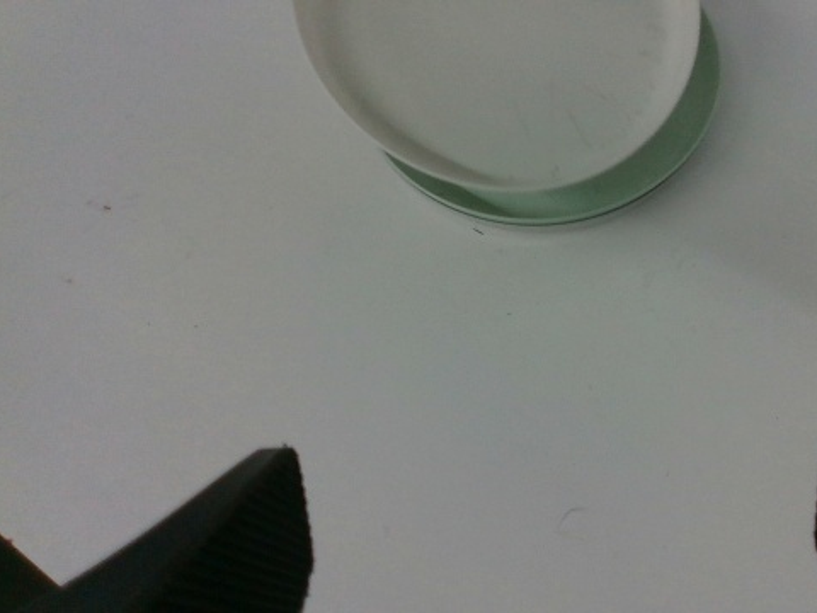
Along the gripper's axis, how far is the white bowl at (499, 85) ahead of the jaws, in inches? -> 12.9 inches
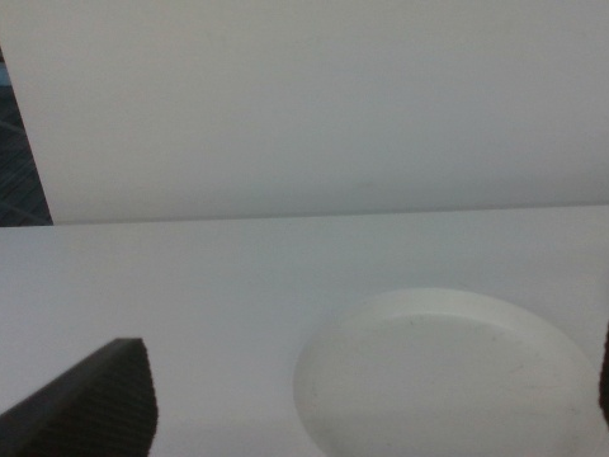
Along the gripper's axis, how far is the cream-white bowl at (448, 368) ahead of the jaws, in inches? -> 8.5 inches
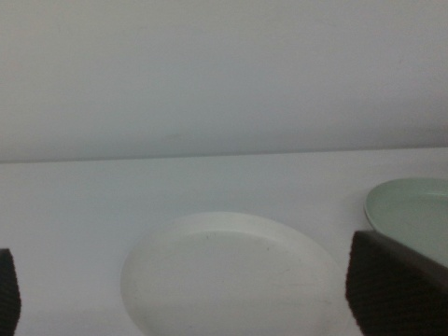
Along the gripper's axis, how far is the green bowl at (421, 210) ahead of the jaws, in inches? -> 12.2 inches
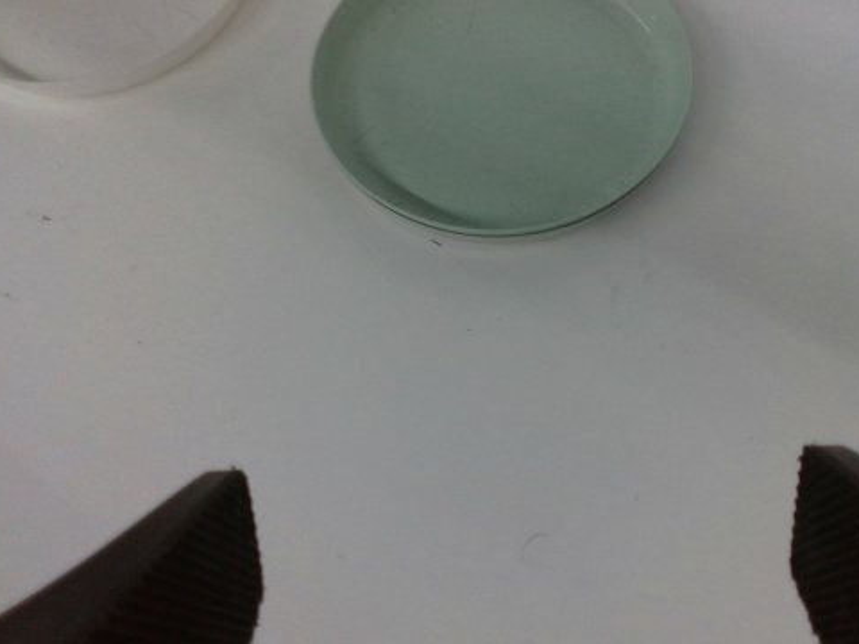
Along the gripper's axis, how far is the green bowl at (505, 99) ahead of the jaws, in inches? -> 12.9 inches
